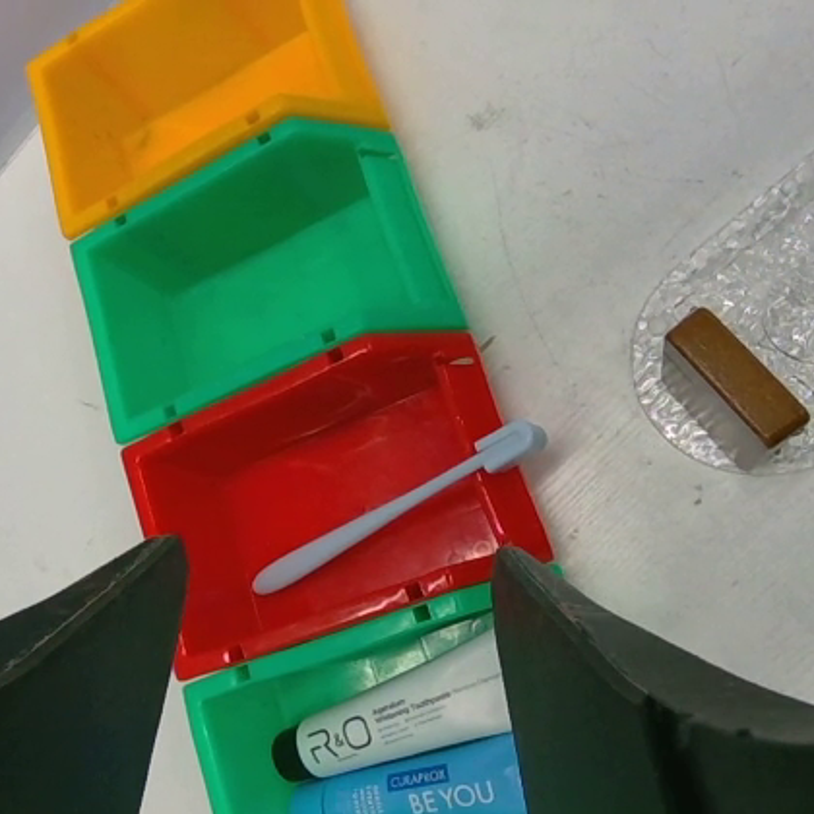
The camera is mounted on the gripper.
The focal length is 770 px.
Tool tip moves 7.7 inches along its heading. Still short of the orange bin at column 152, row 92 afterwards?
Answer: yes
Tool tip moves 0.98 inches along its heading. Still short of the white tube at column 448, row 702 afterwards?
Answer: yes
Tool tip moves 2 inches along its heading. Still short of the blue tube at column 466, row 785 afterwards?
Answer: no
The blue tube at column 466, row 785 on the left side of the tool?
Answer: no
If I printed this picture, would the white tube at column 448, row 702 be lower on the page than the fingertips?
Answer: yes
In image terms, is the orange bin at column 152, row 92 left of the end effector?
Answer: yes
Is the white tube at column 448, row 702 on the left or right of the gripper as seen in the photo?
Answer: right
